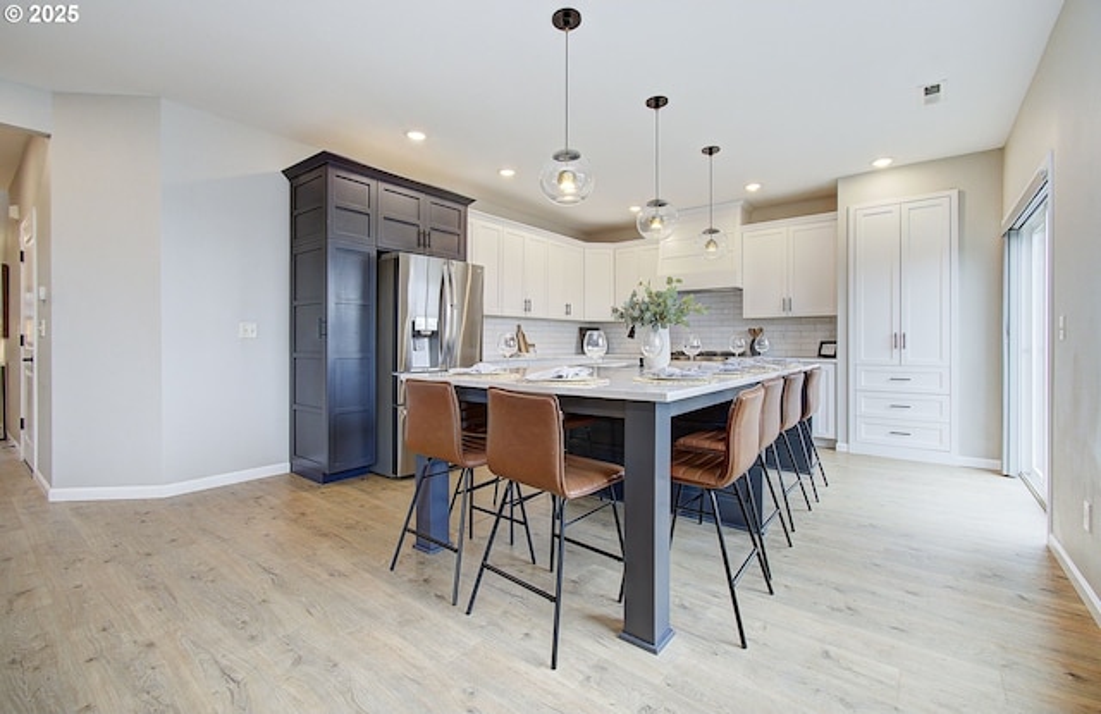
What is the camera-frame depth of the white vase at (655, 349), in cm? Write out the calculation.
Edges: (655, 327), (655, 370)
Physical size across the view ≈ 22.3 cm
Size in the image = 370 − 327 = 43 px
Focal length ≈ 500 px
Distance = focal length × physical size ÷ size in the image = 500 × 22.3 ÷ 43 = 259.3 cm
